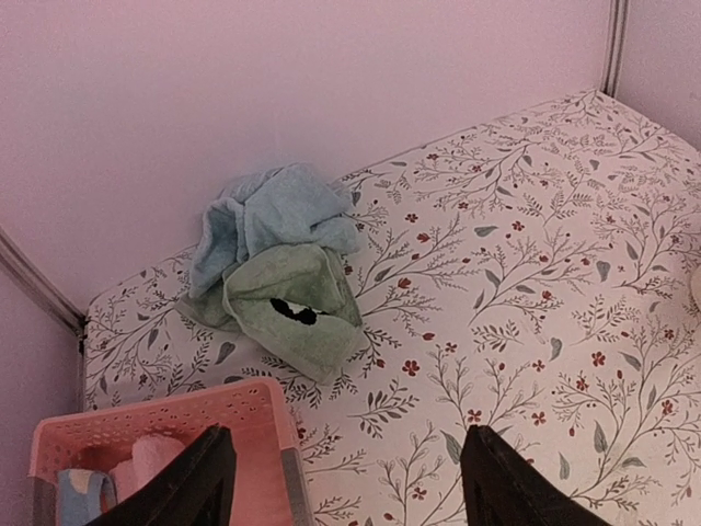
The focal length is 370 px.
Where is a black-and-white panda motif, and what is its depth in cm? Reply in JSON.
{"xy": [305, 315], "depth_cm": 36.7}
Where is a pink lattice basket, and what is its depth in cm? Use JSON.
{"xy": [91, 441], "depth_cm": 31.3}
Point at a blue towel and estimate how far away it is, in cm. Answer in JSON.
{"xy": [268, 208], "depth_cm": 39.9}
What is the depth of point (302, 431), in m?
0.330
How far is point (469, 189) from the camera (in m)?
0.509
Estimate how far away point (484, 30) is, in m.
0.492
